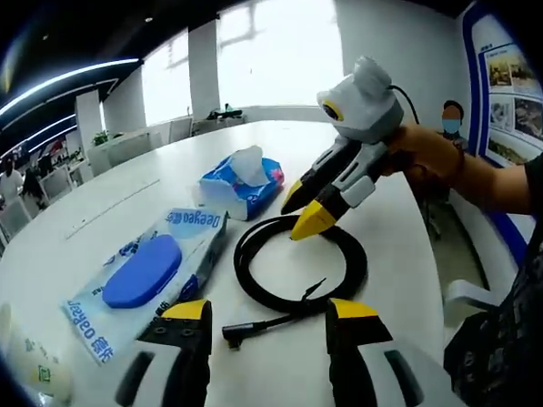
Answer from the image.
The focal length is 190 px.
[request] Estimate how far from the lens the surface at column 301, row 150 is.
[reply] 0.583 m
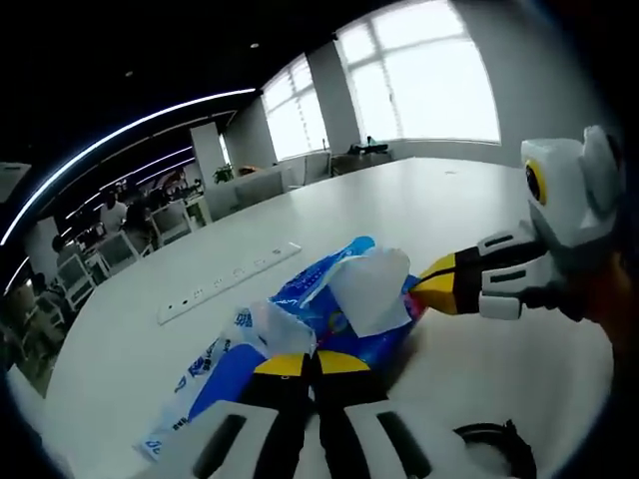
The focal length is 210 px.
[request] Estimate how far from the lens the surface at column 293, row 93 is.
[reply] 2.714 m
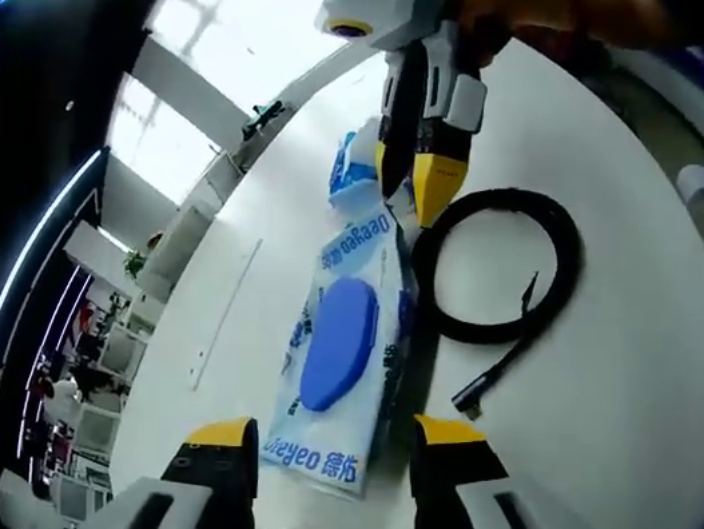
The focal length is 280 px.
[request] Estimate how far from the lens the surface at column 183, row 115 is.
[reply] 2.240 m
